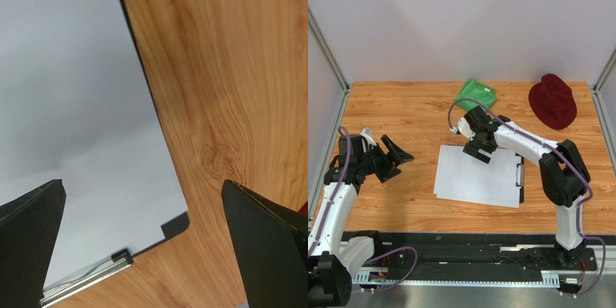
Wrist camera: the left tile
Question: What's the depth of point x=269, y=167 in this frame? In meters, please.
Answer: 0.261 meters, roughly.

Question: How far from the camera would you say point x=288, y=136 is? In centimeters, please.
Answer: Roughly 24.3 centimeters.

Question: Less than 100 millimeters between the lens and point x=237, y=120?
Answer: nope

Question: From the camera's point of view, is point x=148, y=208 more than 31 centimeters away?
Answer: nope

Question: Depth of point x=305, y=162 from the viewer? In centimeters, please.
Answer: Around 28.2 centimeters.

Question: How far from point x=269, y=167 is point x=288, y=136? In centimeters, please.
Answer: Straight line: 3.4 centimeters.

